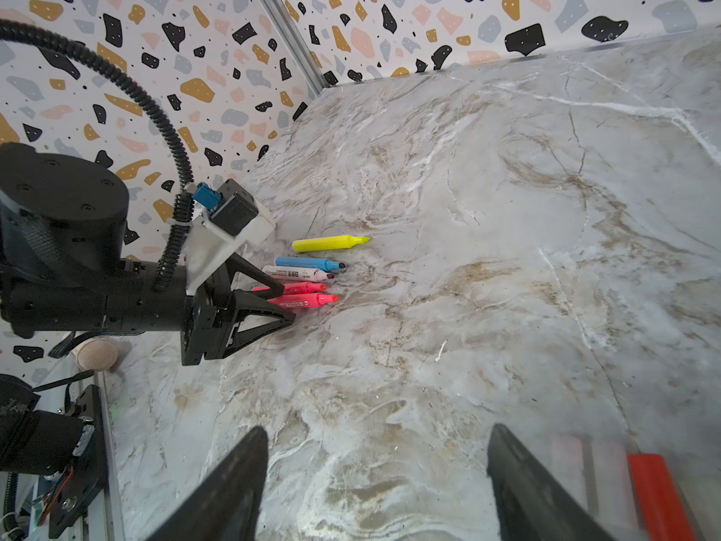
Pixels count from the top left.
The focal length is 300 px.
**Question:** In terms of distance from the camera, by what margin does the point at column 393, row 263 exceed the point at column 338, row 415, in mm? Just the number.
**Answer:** 64

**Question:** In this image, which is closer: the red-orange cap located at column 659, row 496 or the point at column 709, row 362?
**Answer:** red-orange cap located at column 659, row 496

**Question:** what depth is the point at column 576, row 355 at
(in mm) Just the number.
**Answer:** 197

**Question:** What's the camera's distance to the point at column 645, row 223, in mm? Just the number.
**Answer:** 218

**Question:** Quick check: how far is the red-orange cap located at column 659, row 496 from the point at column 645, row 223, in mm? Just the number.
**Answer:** 173

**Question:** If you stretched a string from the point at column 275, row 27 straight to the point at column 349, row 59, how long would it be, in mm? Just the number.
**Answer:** 193

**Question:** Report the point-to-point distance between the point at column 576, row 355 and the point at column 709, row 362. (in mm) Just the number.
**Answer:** 65

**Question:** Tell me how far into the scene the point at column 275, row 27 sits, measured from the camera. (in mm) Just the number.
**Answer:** 717

